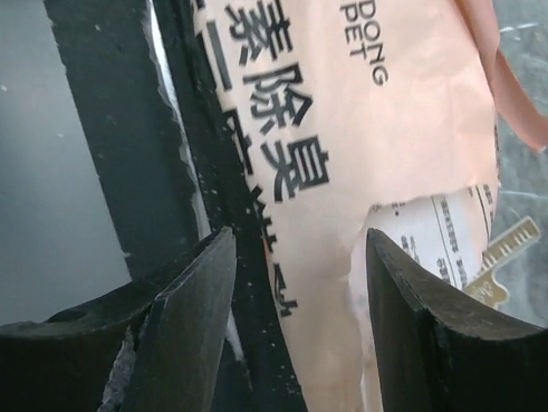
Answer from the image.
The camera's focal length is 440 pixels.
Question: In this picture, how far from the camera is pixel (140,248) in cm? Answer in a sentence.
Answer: The estimated depth of pixel (140,248) from the camera is 28 centimeters.

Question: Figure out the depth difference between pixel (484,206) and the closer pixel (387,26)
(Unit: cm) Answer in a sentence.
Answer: The depth offset of pixel (484,206) relative to pixel (387,26) is 5 centimeters.

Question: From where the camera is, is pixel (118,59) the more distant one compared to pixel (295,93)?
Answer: yes

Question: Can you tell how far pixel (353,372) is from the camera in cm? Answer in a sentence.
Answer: Pixel (353,372) sits 18 centimeters from the camera.

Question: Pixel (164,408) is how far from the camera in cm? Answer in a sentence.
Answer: Pixel (164,408) has a depth from the camera of 9 centimeters.

